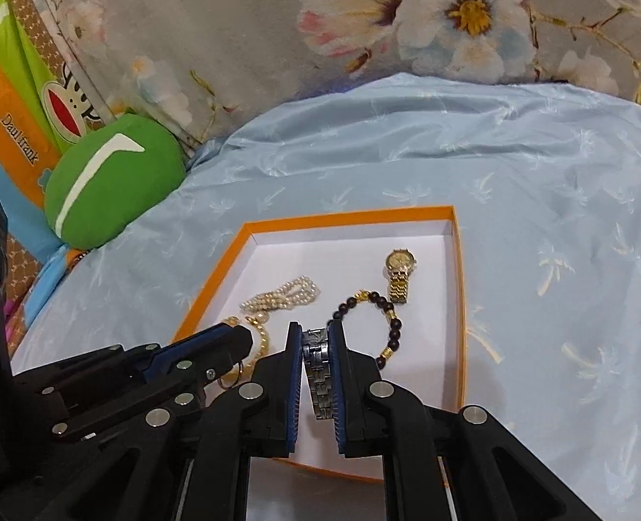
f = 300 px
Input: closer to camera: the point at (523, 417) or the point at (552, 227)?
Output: the point at (523, 417)
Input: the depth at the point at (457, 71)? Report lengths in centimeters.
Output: 36.8 cm
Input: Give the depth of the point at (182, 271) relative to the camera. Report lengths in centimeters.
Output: 34.0 cm
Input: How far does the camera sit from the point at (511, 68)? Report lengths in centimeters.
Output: 33.3 cm
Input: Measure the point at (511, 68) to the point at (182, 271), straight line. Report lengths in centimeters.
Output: 56.3 cm
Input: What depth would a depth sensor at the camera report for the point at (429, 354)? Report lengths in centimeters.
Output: 18.2 cm
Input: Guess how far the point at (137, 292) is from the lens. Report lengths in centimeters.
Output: 34.2 cm
